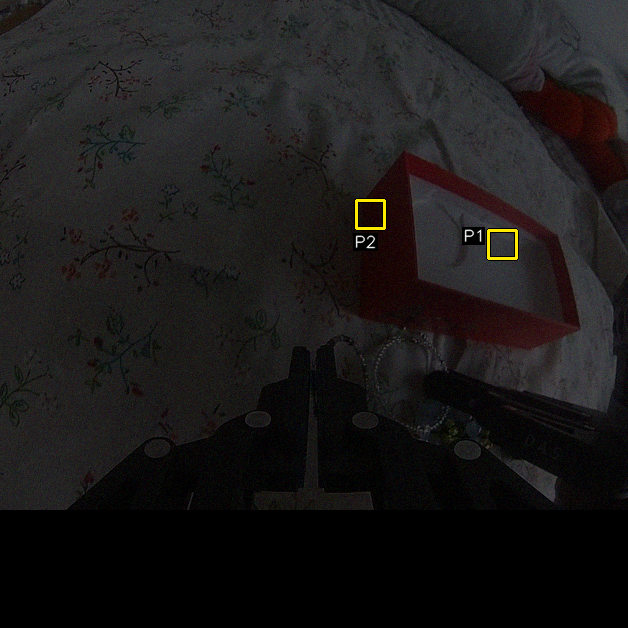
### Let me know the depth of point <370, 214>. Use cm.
21

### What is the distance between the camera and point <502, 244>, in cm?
22

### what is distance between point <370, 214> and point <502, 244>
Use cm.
11

